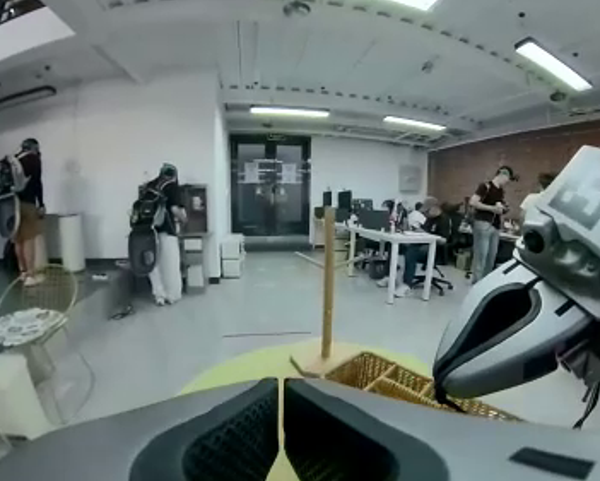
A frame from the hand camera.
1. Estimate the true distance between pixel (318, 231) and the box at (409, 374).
From pixel (318, 231) to the box at (409, 374) it is 5.12 metres.
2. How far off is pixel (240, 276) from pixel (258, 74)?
Measured point to point, pixel (258, 74) and pixel (240, 276) are 2.91 metres apart.
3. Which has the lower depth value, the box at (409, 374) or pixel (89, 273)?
Comparing the box at (409, 374) with pixel (89, 273), the nearer to the camera is the box at (409, 374).
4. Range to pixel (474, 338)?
From where the picture was taken, pixel (474, 338) is about 0.16 metres away.
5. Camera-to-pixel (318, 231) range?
The scene depth at pixel (318, 231) is 5.49 metres.
